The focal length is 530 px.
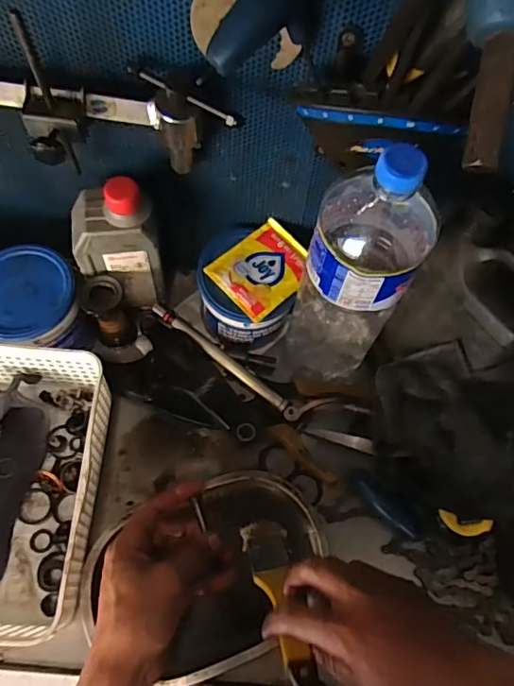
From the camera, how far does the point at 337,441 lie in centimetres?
56.9

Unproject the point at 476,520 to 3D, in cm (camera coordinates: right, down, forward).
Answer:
(20.9, 16.9, 50.7)

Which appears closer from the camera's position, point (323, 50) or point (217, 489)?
point (323, 50)

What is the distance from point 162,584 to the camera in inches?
15.56

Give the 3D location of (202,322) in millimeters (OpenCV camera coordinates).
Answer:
(-62, -23, 613)

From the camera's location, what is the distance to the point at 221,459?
0.560 metres

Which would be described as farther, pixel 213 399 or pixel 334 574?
pixel 213 399

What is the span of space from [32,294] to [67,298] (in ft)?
0.118

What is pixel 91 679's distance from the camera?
1.178ft

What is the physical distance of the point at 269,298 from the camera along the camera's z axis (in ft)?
1.743

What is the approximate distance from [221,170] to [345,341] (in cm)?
23.1

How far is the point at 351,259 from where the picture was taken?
392 millimetres

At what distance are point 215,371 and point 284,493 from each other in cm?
14.5

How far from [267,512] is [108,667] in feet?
0.660

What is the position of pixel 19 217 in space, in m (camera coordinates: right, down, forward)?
(-0.265, -0.140, 0.594)

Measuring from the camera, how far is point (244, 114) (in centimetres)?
44.1

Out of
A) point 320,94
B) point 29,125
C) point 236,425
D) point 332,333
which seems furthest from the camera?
point 332,333

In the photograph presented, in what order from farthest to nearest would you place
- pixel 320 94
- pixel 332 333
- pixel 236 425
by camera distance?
pixel 332 333 > pixel 236 425 > pixel 320 94

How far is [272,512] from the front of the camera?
51.8 cm

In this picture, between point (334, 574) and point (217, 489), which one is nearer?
point (334, 574)

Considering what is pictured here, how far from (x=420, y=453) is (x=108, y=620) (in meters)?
0.314

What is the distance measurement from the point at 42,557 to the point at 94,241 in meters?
0.297

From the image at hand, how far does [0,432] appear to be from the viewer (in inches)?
21.50
